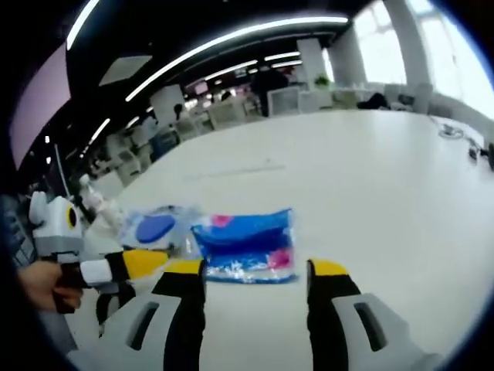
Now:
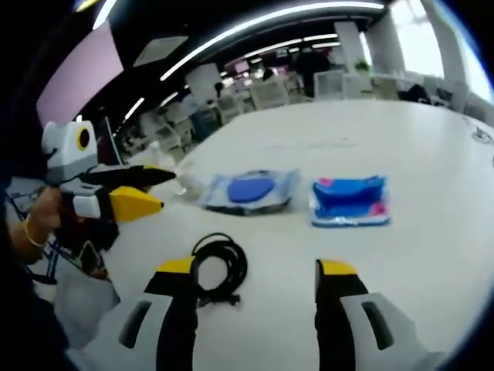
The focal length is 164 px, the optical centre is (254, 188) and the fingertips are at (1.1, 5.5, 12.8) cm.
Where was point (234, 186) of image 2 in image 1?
[142, 224]
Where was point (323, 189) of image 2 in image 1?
[203, 235]
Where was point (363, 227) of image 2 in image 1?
[261, 285]
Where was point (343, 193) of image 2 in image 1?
[232, 239]
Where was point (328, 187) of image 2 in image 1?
[221, 228]
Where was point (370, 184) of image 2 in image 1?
[271, 224]
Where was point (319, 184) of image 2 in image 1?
[205, 226]
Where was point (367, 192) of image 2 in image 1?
[266, 235]
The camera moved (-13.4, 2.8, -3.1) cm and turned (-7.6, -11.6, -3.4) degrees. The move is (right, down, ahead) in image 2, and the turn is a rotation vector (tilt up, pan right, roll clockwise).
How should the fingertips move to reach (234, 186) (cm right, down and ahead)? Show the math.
In image 1: (142, 224)
Lens distortion: too large to triangulate
Depth by eye ≈ 37.3 cm
Right of the camera = (x - centre x) × depth / focal length = (234 - 254) × 37.3 / 164 = -4.5 cm
Down from the camera = (y - centre y) × depth / focal length = (186 - 188) × 37.3 / 164 = -0.5 cm
From the fingertips = (right, down, depth) - fingertips = (-4.5, -0.5, 37.3) - (1.1, 5.5, 12.8) = (-5.6, -6.0, 24.5) cm
Between the fingers? no
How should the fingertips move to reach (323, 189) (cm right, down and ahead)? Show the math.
In image 1: (203, 235)
Lens distortion: too large to triangulate
Depth by eye ≈ 24.3 cm
Right of the camera ≈ 10.9 cm
Down from the camera ≈ 0.2 cm
From the fingertips = (right, down, depth) - fingertips = (10.9, 0.2, 24.3) - (1.1, 5.5, 12.8) = (9.8, -5.3, 11.5) cm
Between the fingers? no
